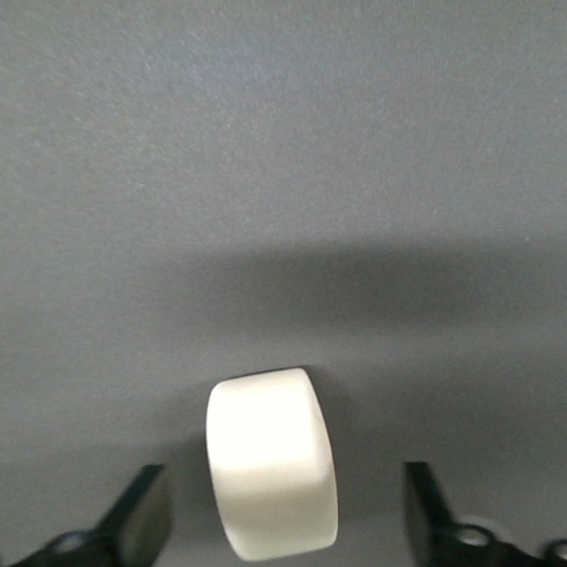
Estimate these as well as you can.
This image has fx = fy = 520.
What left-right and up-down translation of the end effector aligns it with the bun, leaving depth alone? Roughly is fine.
0.00m left, 0.02m up
